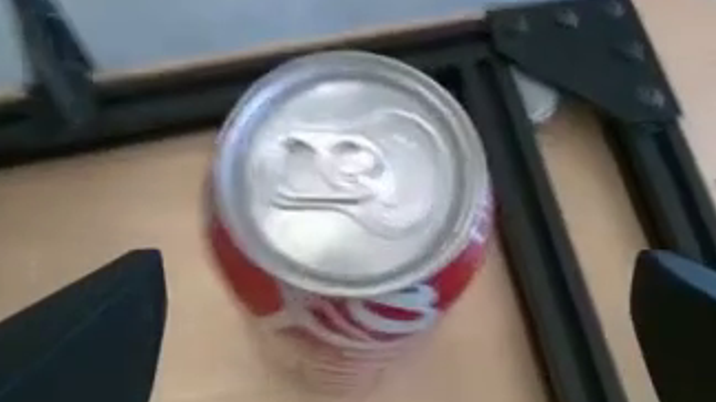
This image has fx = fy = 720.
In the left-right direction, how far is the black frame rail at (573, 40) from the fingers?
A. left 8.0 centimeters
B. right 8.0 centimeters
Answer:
B
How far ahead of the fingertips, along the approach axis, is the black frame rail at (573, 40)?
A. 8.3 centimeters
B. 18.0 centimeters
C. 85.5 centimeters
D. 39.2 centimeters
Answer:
B
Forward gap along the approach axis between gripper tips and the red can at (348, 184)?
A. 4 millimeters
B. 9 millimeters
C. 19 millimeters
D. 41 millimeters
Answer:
D
